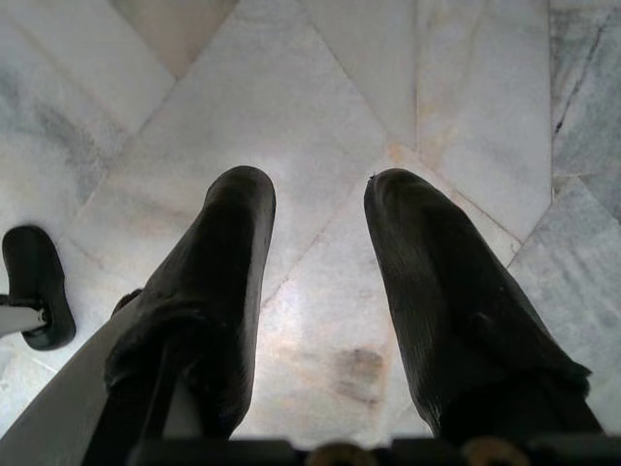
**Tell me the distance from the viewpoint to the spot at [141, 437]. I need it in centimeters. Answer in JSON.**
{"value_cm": 6.3}

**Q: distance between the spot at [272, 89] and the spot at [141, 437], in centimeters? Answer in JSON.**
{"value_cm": 62.7}

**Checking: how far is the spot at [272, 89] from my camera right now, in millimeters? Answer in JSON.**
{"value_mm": 635}

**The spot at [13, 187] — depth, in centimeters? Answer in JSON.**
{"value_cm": 59.0}

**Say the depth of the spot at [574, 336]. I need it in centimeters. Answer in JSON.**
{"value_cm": 75.6}

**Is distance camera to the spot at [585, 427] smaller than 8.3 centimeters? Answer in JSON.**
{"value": true}

